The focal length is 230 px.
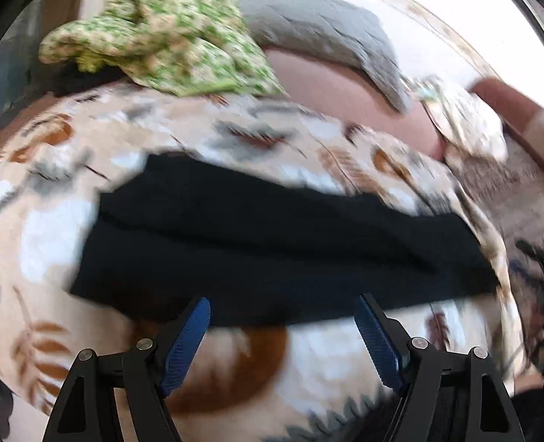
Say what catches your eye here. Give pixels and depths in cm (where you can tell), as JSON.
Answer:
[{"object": "green patterned cloth", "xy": [159, 35]}, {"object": "black pants", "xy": [271, 249], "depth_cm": 19.2}, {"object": "plush leaf-print blanket", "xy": [335, 358], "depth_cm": 15.9}]

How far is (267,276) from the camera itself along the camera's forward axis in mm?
177

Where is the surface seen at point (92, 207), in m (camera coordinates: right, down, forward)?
(-0.174, -0.016, 0.173)

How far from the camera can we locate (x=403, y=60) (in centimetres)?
67.3

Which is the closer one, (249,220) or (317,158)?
(249,220)

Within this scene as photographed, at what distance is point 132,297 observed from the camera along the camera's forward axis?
0.14 m

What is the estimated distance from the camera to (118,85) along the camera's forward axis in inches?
15.73

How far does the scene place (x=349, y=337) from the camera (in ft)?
0.57

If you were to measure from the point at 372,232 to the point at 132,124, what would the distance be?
339 millimetres

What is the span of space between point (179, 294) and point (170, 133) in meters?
0.25

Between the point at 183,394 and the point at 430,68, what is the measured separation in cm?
122.1

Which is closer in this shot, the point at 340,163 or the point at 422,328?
the point at 422,328

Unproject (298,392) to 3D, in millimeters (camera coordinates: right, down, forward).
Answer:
(18, 128, 137)

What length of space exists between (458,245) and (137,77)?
29.91 inches

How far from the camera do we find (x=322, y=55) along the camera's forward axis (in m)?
0.50

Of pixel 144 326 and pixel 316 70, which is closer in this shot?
pixel 144 326

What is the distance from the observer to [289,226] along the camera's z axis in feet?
0.67

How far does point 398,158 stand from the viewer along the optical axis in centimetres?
51.8
